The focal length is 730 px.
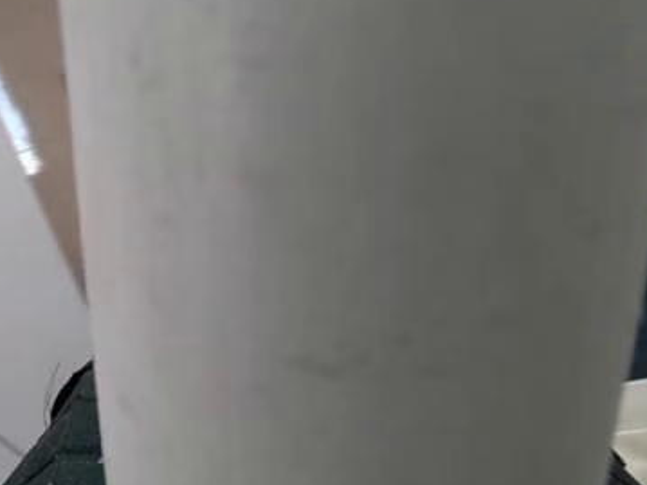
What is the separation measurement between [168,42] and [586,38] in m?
0.025

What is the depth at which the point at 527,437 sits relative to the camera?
5.3 centimetres

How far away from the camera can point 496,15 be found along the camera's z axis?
0.044m

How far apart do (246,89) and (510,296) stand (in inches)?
0.85

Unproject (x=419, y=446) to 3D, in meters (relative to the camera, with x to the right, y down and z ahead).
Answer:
(0.006, 0.014, 0.051)

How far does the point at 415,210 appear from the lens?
0.153 ft

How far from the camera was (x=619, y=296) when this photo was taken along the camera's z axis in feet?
0.179

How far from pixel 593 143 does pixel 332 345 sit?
21 millimetres

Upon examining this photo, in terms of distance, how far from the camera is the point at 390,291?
0.048 meters

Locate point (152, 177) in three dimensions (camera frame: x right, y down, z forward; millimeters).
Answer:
(-11, -4, 48)

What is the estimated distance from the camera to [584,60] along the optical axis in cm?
4.7

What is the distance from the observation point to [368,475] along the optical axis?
0.168 feet

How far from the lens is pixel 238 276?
0.048 metres

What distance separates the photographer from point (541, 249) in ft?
0.162

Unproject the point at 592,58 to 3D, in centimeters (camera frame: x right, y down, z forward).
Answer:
(1.6, -1.1, 4.7)

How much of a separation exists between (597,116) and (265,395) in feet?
0.091
